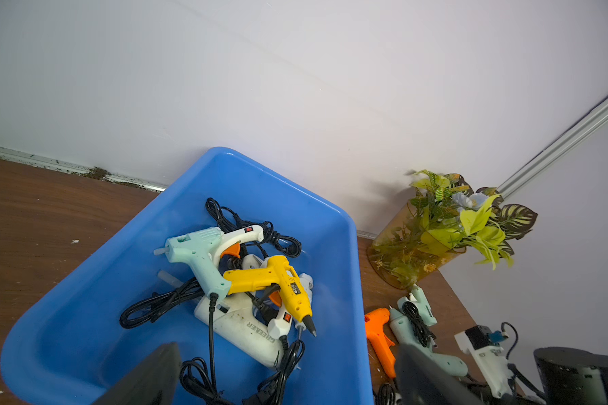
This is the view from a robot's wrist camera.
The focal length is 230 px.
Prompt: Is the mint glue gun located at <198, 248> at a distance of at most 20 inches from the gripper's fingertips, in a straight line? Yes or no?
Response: yes

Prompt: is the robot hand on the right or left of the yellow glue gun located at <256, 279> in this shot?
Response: right

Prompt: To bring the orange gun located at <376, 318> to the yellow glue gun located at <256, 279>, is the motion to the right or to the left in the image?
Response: left

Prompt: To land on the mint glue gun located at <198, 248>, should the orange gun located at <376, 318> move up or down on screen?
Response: up

